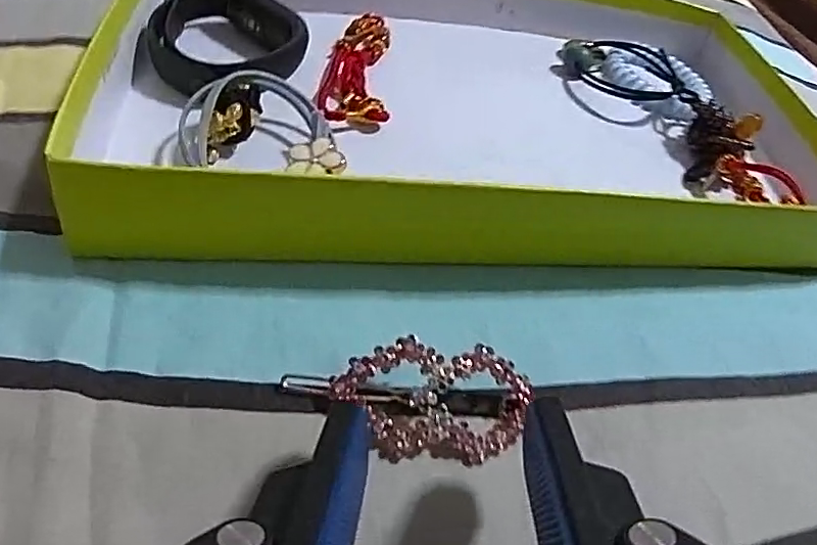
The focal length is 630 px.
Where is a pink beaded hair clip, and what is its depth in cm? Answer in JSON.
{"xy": [414, 420], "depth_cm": 14.0}
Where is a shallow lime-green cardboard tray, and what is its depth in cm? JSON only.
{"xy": [113, 209], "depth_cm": 13.9}
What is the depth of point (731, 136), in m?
0.228
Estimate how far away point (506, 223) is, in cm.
16.4
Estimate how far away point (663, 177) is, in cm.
22.8
